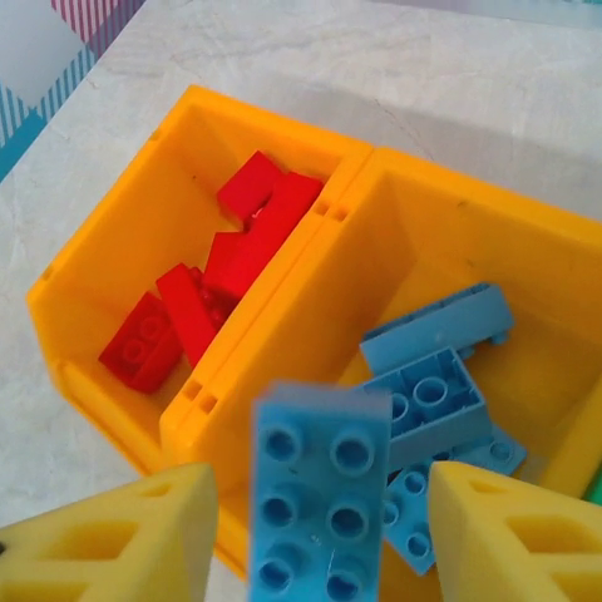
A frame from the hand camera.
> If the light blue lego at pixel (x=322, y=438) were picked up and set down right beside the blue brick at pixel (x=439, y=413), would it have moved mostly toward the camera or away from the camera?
away from the camera
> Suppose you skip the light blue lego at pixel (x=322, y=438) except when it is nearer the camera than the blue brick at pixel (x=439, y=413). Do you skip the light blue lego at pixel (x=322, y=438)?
no
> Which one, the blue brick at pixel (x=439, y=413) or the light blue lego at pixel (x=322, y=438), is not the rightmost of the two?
the light blue lego
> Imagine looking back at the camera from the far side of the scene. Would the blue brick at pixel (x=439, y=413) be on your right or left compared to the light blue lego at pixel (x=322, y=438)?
left
